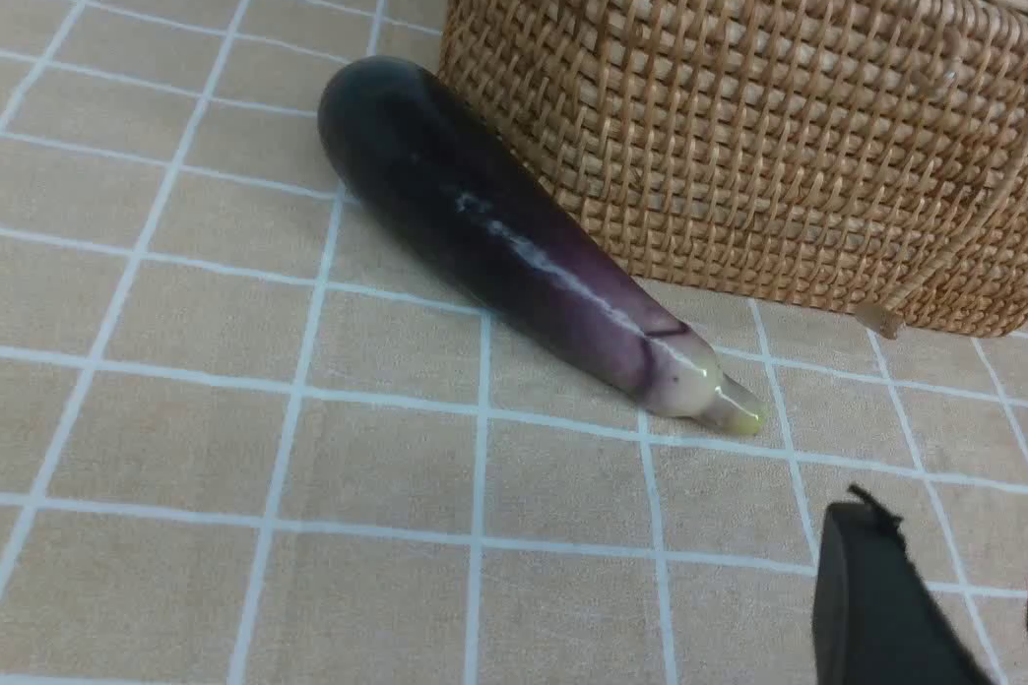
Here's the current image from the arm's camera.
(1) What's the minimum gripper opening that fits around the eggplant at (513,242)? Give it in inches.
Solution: 1.4
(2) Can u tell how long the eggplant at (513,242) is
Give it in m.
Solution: 0.150
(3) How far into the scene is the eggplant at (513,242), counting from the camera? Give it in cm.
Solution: 25.5
